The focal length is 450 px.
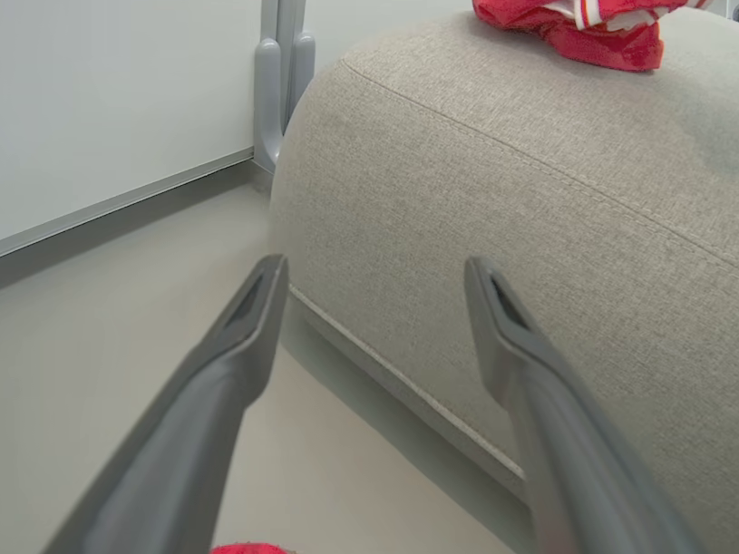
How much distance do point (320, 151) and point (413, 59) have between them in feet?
0.322

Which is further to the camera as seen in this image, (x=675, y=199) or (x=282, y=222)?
(x=282, y=222)

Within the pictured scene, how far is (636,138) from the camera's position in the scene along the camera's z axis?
27.0 cm

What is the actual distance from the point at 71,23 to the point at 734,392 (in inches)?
22.37

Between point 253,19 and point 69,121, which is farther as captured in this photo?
point 253,19

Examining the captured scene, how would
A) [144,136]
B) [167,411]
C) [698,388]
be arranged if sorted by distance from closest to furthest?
[167,411] → [698,388] → [144,136]

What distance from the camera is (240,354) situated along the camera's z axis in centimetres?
8.0

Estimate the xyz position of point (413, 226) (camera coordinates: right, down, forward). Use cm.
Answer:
(3.1, -3.5, 30.5)

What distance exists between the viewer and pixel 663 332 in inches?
9.58

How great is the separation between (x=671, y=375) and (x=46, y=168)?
22.00 inches

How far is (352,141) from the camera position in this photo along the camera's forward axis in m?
0.319

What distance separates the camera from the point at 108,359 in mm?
461

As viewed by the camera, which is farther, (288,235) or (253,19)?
(253,19)

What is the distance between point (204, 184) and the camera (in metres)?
0.692

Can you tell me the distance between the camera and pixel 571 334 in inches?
10.54

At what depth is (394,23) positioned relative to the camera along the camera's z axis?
2.491ft

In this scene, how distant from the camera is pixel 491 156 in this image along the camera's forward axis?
276mm

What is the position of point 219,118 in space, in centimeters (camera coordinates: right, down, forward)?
(-20.1, -21.5, 58.2)

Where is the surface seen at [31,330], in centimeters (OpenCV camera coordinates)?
(-35.9, 5.7, 46.3)

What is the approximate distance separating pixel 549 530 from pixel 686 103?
344mm

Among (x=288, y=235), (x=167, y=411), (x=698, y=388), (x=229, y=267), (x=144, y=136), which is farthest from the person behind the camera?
(x=229, y=267)

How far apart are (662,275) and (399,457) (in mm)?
311

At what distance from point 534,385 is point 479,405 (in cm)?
28.0
